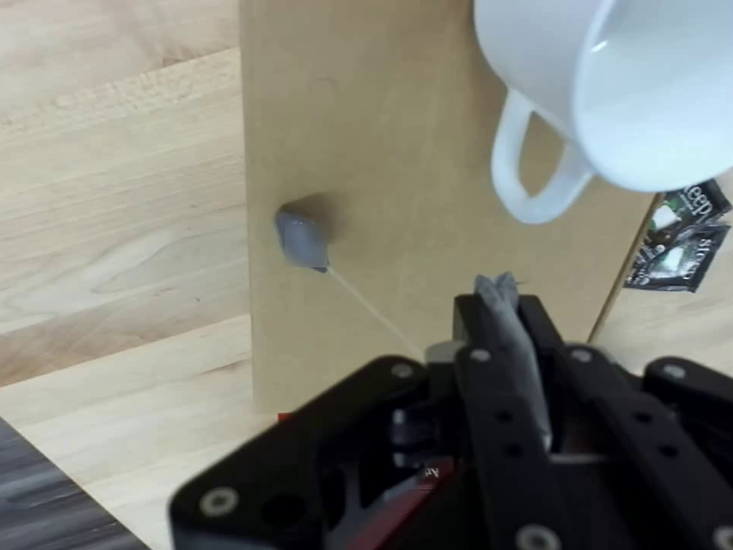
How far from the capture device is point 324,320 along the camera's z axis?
11.53 inches

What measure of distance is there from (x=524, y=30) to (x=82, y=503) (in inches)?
79.15

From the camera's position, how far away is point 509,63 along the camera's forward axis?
18.0 cm

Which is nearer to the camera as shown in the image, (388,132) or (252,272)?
(388,132)

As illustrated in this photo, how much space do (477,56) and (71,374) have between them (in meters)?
0.34

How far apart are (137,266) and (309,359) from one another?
128 mm

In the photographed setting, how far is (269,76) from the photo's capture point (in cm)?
21.2

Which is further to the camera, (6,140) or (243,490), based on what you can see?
(6,140)

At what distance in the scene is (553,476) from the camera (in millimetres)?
81

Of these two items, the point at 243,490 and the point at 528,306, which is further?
the point at 528,306

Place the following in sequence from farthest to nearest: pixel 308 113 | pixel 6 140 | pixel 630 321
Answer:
pixel 630 321, pixel 6 140, pixel 308 113

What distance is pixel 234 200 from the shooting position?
1.105ft

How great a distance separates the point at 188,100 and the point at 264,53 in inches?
4.16

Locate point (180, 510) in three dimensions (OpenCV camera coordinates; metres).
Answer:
(-0.026, 0.034, 0.082)

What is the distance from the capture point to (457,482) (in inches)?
3.55

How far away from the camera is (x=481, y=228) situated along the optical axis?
0.27m

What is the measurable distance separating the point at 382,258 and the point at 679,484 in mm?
204

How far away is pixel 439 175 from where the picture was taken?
251 millimetres

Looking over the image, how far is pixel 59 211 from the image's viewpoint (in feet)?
1.06

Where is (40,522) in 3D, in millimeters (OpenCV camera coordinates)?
(-1005, 767, 1793)

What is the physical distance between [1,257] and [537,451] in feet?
1.12

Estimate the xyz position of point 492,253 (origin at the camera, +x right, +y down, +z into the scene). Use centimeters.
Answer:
(6.5, -1.1, 28.5)

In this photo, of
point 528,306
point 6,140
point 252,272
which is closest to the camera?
point 528,306
